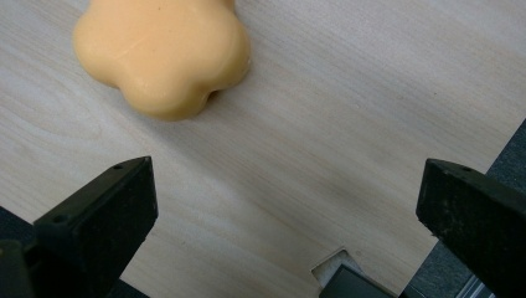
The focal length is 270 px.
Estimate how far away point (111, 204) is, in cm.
6.6
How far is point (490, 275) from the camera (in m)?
0.066
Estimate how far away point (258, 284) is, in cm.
13.3
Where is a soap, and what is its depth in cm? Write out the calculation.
Pixel: (161, 52)
Edge pixels: (78, 60), (249, 60)
Size in the image = 249 − 78 = 171 px
Physical size ≈ 6.1 cm
Depth = focal length × physical size ÷ size in the image = 270 × 6.1 ÷ 171 = 9.6 cm
